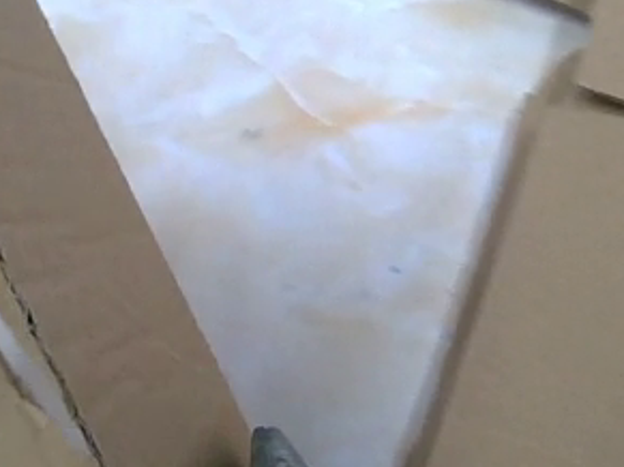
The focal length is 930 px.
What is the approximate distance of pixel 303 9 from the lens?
1.044ft

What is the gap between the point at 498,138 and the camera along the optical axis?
0.283 m

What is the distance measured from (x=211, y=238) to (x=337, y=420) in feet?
0.225

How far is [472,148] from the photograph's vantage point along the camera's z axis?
282 millimetres

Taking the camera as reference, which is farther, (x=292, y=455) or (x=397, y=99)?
(x=397, y=99)

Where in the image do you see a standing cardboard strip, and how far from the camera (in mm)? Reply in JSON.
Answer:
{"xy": [33, 189], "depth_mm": 116}

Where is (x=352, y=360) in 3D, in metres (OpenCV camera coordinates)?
(0.010, 0.034, 0.249)

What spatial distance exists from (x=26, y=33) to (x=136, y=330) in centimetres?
4.4

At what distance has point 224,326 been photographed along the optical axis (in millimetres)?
257

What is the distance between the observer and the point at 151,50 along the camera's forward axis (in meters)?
0.316

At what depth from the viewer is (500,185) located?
26.4cm

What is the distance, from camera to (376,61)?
0.993 ft

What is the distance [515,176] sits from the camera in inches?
10.05

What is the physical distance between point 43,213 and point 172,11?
22.1 centimetres

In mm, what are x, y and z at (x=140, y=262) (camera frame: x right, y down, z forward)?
(-24, 4, 130)

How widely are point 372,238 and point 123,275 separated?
0.149 meters

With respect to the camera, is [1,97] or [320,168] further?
[320,168]
